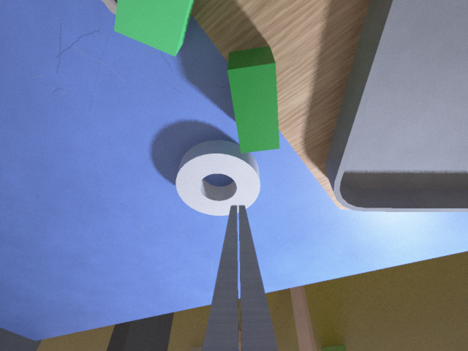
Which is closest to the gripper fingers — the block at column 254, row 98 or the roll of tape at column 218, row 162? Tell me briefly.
The nearer one: the block.
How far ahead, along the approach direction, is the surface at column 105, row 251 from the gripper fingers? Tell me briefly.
Estimated 11.0cm.
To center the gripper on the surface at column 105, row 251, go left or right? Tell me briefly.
Left, I think.
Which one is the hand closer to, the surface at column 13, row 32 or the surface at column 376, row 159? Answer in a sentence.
It's the surface at column 376, row 159 that's closer.
